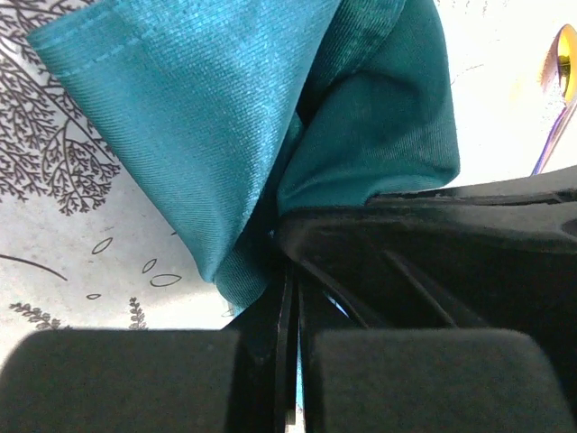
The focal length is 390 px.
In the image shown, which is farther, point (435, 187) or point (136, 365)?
point (435, 187)

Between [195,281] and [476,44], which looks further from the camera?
[476,44]

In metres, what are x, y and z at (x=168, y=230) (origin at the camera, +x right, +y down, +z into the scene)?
(-0.034, 0.004, 0.111)

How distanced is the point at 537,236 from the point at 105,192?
0.096 meters

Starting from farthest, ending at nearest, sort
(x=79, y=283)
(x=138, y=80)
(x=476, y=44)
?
(x=476, y=44) → (x=79, y=283) → (x=138, y=80)

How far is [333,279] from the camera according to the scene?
0.374ft

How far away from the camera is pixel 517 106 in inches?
10.17

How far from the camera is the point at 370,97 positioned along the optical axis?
0.374 feet

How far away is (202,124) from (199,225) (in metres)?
0.028

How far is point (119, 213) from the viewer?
0.099 meters

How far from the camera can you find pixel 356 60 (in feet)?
0.357

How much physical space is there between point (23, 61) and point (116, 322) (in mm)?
70

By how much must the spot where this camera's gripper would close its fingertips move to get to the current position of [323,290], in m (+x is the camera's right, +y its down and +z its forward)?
(0.007, 0.001, -0.035)

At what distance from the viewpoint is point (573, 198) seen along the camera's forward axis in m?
0.082

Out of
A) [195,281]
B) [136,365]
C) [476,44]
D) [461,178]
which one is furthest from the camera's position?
[461,178]

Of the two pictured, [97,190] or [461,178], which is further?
[461,178]

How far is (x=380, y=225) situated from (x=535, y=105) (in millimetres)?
261

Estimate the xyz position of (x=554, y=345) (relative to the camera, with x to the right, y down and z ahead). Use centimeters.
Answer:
(5.9, 2.8, 8.2)

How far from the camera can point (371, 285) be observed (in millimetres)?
107

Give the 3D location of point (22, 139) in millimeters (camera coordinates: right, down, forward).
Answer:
(-53, -15, 79)

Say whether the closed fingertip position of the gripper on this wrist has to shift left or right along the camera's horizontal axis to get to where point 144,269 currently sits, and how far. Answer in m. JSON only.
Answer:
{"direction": "left", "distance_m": 0.043}

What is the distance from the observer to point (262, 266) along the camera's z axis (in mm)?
126

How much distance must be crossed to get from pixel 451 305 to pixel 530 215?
2.9 cm

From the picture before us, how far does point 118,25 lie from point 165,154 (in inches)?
1.03

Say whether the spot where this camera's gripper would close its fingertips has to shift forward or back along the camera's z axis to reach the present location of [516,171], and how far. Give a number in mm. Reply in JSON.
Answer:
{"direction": "forward", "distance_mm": 167}

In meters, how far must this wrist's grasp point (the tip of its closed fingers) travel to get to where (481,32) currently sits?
0.147

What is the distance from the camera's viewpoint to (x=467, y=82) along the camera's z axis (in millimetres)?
195
